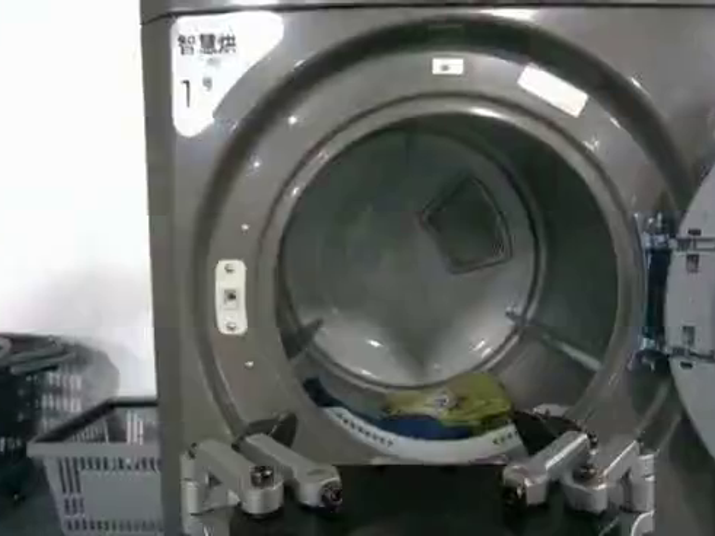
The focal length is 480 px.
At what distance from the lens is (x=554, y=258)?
0.092 m

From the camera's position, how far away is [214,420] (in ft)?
0.166

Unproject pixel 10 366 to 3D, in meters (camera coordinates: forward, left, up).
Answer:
(0.092, 0.065, -0.018)

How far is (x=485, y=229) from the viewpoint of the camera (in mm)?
99

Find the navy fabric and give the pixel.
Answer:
[399,428]

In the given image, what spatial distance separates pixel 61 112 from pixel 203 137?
8.4 cm

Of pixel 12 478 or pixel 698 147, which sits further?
pixel 12 478

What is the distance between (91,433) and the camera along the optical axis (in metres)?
0.099

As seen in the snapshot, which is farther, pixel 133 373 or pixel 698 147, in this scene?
pixel 133 373

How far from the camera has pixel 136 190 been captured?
0.112 meters

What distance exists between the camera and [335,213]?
0.323 ft

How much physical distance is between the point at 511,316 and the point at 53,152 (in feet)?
0.355

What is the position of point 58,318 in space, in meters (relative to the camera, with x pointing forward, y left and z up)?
(0.115, 0.070, -0.012)

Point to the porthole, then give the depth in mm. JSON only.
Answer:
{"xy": [414, 277], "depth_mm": 101}

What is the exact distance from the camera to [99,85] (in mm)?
110

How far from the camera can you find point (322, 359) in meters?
0.098

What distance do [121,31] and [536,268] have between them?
0.104 m
